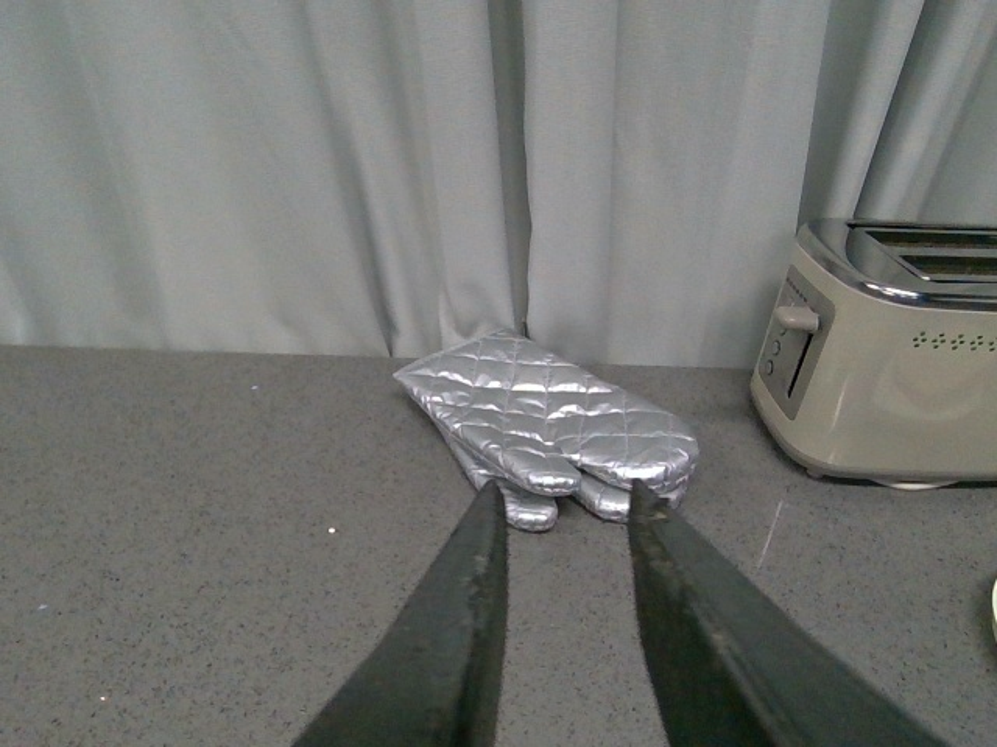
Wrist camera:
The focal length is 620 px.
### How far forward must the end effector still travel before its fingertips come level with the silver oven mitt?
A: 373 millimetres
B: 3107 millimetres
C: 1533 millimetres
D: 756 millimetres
A

